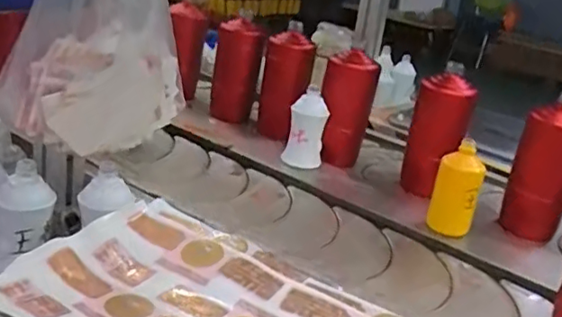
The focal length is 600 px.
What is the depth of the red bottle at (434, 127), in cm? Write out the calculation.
Edge pixels: (453, 72), (422, 197)
Real span ≈ 19.1 cm
Apparent span = √((453 − 422)² + (197 − 72)²) = 129 px
Depth = focal length × real span / apparent span = 600 × 19.1 / 129 = 88.8 cm
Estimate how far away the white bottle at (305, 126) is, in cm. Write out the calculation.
Edge pixels: (315, 85), (298, 168)
Real span ≈ 12.7 cm
Apparent span = √((315 − 298)² + (168 − 85)²) = 85 px
Depth = focal length × real span / apparent span = 600 × 12.7 / 85 = 89.6 cm
